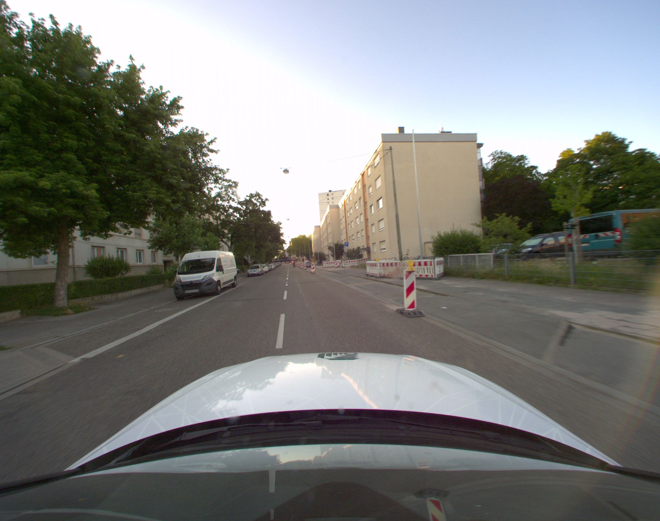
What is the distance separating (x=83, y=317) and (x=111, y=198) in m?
4.80

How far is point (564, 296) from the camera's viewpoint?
705cm

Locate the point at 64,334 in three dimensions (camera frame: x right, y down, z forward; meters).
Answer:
(-7.16, 1.96, 6.53)

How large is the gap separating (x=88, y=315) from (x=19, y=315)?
2.12m

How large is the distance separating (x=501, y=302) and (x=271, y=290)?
1090 centimetres

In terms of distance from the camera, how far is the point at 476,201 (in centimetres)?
3099

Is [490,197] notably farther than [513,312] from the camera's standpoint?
Yes

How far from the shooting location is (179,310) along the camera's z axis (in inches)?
351

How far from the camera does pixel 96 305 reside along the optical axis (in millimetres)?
11901

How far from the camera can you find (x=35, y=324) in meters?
8.17

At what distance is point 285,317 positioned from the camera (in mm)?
7030

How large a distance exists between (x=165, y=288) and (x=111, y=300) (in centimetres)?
520

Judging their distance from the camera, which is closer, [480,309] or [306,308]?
[480,309]

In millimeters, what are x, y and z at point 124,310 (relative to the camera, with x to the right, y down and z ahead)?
(-8680, 2094, 10180)

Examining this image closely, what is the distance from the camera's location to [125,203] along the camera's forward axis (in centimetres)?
1049

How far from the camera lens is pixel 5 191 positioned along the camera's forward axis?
6.94 meters

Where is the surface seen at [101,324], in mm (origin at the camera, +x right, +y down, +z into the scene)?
(-7134, 1990, 7566)

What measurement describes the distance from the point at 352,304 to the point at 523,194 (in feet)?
94.7

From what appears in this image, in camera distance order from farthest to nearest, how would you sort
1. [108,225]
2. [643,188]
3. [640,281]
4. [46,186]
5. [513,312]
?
[643,188] > [108,225] > [46,186] > [640,281] > [513,312]

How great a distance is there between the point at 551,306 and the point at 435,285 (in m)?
5.27

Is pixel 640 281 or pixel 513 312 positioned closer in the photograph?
pixel 513 312

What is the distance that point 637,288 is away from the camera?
671cm

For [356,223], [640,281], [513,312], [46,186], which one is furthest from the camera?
[356,223]
